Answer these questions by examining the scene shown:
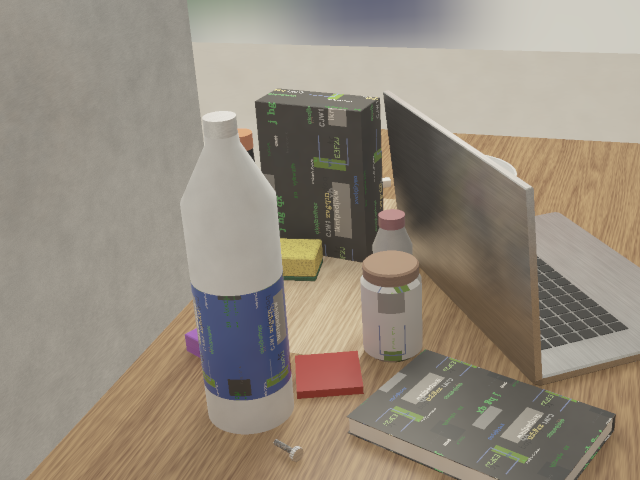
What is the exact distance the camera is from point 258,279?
84.6 cm

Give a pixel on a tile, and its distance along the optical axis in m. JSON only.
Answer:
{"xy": [328, 375], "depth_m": 0.979}

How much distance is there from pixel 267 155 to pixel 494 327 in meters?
0.39

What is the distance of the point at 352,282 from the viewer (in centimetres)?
118.1

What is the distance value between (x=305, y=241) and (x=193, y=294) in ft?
1.19

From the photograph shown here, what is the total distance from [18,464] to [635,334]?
2.966 ft

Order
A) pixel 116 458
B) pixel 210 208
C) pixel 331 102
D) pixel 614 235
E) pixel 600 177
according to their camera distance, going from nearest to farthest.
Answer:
pixel 210 208 < pixel 116 458 < pixel 331 102 < pixel 614 235 < pixel 600 177

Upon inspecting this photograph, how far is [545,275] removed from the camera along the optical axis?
114.2 cm

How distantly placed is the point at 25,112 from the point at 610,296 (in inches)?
32.73

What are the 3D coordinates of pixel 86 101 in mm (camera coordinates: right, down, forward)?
(-367, -218, 1463)

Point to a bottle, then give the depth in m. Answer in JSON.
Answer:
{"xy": [237, 284], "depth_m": 0.840}

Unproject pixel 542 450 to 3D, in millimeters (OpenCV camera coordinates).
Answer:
(199, 188, 833)

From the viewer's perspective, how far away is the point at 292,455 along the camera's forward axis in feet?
2.83

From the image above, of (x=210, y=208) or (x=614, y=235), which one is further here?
(x=614, y=235)

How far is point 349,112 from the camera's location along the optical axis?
1143 mm

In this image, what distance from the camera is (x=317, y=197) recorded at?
1.22 m

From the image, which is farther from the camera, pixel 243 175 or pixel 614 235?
pixel 614 235

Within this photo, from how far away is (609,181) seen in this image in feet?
4.68

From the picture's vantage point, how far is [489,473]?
809 millimetres
